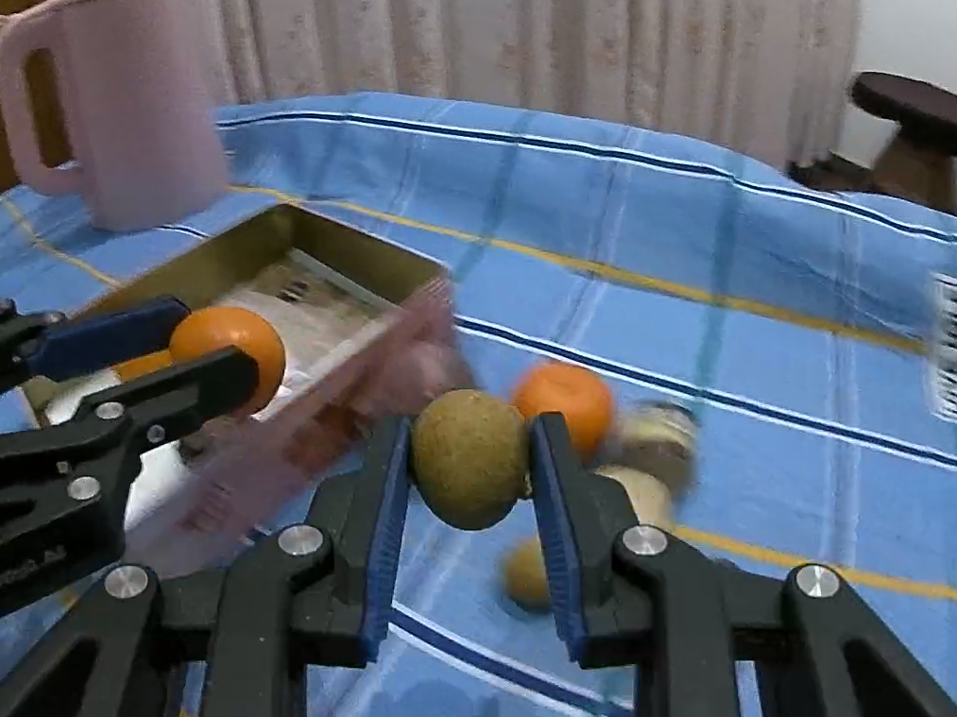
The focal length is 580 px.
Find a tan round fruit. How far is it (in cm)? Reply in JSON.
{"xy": [466, 436], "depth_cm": 10.7}
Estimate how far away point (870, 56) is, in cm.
181.6
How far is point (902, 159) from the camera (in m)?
1.484
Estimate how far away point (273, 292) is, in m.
0.346
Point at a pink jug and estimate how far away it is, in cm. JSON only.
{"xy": [125, 40], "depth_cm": 36.7}
